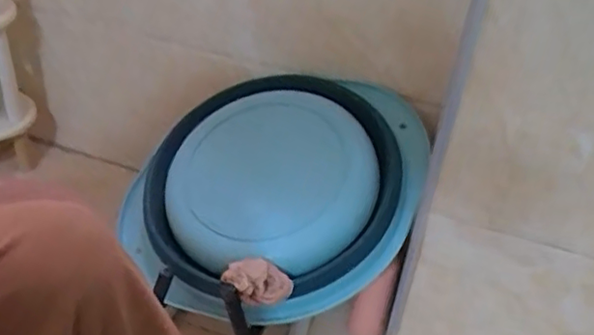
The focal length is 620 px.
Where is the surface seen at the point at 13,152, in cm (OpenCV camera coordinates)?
(-52.8, -2.9, 113.2)

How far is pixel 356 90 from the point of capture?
0.86 m

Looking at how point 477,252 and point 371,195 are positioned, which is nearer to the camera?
point 477,252

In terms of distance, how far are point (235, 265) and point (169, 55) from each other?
0.40m

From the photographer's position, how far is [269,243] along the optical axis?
0.73 m

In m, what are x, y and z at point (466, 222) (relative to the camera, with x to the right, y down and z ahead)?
(0.187, 0.061, 0.686)

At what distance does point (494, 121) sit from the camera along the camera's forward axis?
61.2cm

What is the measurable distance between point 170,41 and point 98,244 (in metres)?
0.59

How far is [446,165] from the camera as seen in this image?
667mm

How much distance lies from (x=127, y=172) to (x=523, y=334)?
0.76m

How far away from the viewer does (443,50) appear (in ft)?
2.69

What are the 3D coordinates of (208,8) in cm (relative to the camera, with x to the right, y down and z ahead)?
(-13.2, -23.7, 91.3)

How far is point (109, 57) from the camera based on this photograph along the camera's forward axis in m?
1.00

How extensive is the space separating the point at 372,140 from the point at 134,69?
42.2 centimetres

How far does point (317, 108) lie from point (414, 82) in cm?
15.8

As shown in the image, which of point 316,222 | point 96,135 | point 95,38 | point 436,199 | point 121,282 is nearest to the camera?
point 121,282

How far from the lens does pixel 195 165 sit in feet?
2.68

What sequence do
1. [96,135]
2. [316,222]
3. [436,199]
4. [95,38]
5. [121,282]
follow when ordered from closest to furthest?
[121,282] → [436,199] → [316,222] → [95,38] → [96,135]

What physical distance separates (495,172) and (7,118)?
81.1cm

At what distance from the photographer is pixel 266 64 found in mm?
911

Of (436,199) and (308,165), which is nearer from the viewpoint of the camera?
(436,199)

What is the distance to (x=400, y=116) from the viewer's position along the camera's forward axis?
834 millimetres
